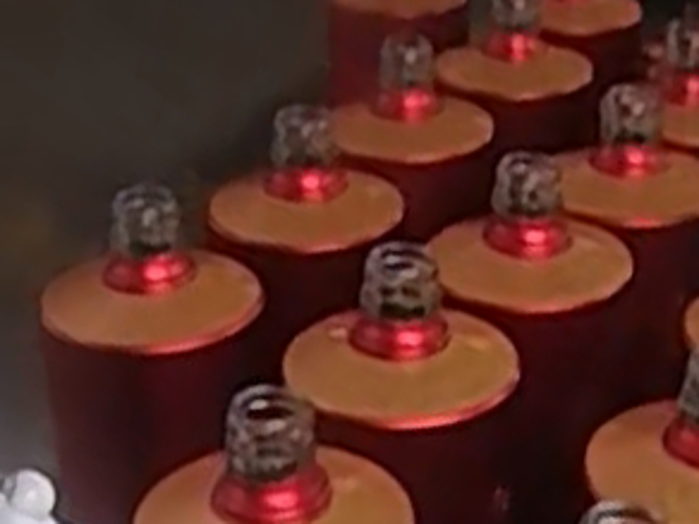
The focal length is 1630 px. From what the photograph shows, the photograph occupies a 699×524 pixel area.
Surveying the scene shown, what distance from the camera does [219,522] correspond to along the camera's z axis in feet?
1.513

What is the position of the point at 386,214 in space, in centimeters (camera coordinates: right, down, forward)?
(1.5, -2.0, 66.9)

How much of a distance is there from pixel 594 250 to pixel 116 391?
18.8 centimetres

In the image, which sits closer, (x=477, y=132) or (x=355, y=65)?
(x=477, y=132)

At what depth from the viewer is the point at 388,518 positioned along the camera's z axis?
1.554ft

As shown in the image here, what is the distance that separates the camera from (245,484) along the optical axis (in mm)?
457

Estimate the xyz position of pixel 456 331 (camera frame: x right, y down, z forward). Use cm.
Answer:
(3.8, 2.4, 57.2)

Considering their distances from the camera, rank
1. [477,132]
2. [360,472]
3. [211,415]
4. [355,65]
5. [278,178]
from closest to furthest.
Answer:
[360,472] → [211,415] → [278,178] → [477,132] → [355,65]

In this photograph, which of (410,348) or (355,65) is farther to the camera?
(355,65)

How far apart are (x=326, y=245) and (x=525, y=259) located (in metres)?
0.084

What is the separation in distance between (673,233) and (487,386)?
15.6 cm

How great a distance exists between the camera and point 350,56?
956 millimetres

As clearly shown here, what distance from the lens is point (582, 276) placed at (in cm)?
60.9

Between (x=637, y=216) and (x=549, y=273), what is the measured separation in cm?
7.0

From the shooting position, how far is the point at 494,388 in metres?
0.542

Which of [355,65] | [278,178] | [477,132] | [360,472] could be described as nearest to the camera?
[360,472]

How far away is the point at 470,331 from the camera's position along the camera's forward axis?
1.883ft

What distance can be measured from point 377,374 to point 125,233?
11.2 cm

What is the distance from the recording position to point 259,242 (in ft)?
2.103

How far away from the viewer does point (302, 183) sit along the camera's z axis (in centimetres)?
66.2

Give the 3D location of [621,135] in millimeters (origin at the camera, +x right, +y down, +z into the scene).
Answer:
(113, -53, 678)

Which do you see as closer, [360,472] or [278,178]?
[360,472]

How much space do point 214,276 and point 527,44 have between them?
26.1cm
